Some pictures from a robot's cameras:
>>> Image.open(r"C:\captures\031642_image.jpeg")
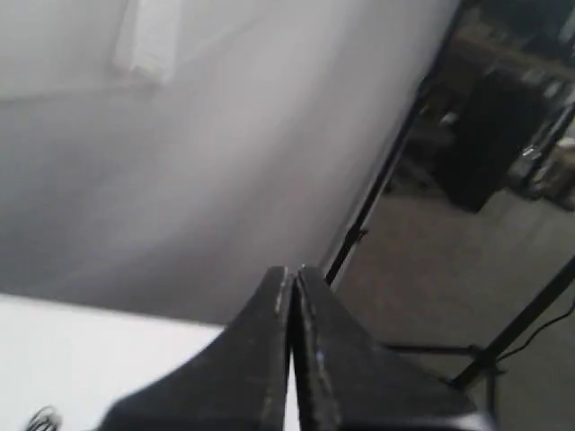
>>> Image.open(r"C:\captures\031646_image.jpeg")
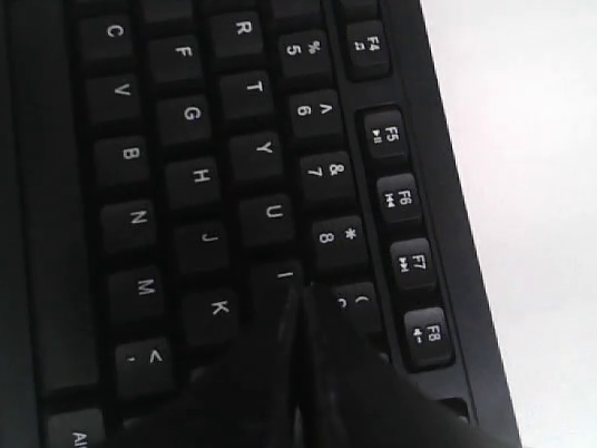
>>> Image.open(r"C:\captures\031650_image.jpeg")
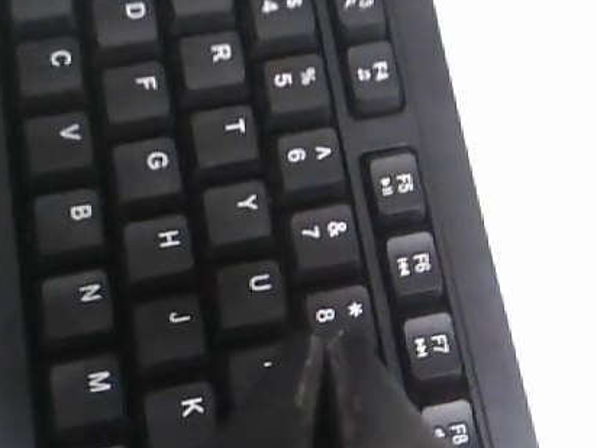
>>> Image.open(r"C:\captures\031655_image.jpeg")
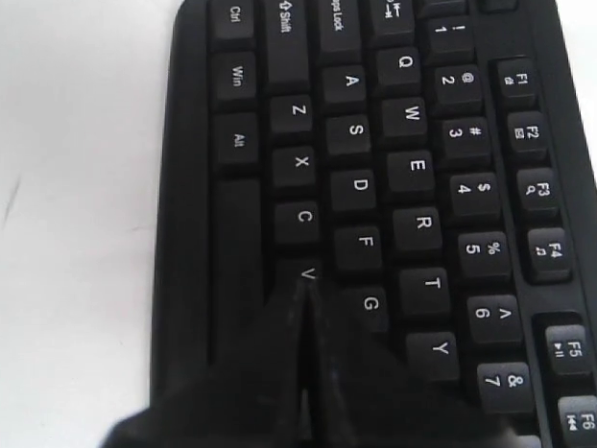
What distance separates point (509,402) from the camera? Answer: 13.4 cm
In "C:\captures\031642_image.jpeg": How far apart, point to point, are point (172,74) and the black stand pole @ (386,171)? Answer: 57.1 cm
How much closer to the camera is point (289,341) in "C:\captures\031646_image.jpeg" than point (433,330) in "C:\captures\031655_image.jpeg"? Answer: 5.0 cm
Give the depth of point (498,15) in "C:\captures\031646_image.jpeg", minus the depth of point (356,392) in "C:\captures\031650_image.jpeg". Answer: 9.0 cm
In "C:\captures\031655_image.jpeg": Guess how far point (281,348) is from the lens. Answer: 8.2 cm
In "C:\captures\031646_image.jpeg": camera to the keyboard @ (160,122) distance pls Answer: 15.4 cm
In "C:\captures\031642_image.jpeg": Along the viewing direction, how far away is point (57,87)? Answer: 81.1 cm
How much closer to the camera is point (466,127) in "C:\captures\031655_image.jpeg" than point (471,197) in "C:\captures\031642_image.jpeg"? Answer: 305.8 cm
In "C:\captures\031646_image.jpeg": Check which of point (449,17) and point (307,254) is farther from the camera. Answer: Point (449,17)
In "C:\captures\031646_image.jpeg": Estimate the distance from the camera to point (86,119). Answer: 15.5 cm
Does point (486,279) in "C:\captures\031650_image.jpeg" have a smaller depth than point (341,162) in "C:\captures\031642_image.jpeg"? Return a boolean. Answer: True
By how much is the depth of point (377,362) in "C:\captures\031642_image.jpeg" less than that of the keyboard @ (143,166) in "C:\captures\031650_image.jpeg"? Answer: 9.5 cm
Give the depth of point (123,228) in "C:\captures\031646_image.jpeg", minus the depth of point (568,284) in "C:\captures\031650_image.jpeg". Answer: -3.2 cm
